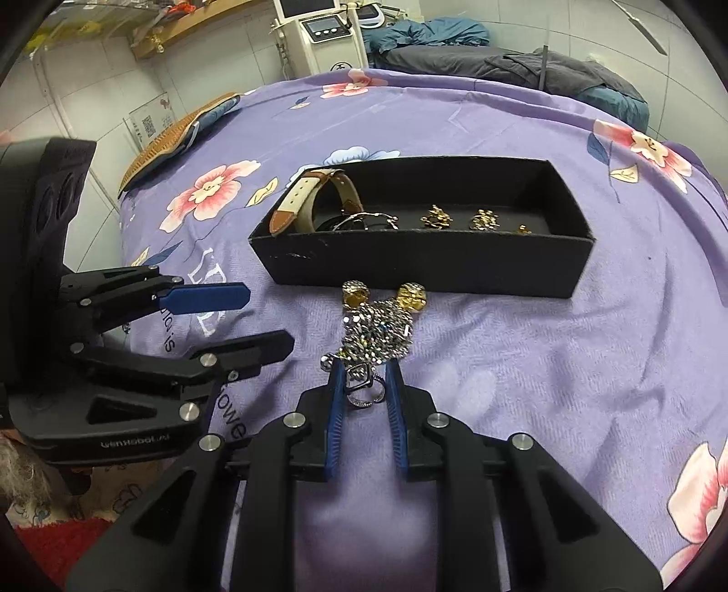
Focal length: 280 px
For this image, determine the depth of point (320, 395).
3.7 inches
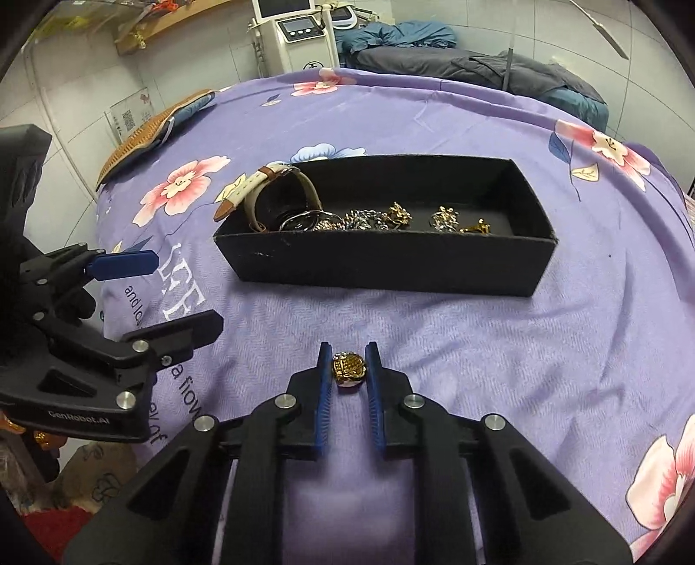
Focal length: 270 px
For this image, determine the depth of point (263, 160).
12.3 inches
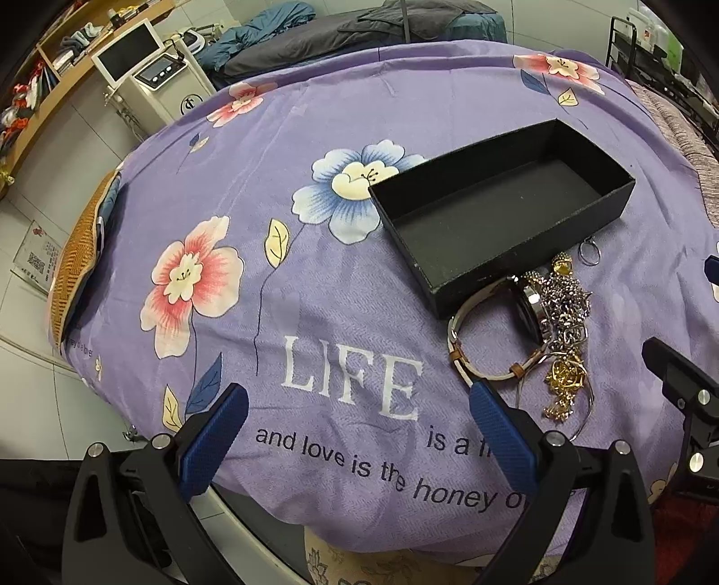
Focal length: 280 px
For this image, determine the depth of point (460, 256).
7.1 inches
